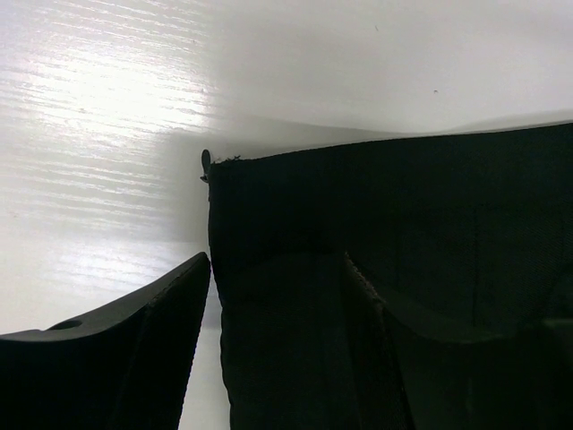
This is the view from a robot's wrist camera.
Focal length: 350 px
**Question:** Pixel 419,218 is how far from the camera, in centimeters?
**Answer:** 16.7 cm, roughly.

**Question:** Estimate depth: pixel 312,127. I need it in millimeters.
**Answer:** About 152 mm.

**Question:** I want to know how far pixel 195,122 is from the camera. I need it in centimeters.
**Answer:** The camera is 14.5 cm from pixel 195,122.

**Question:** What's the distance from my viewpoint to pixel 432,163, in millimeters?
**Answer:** The camera is 161 mm from pixel 432,163.

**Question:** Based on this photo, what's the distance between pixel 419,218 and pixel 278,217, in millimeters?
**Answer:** Somewhere around 67 mm.

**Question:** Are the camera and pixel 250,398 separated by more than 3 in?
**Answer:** yes

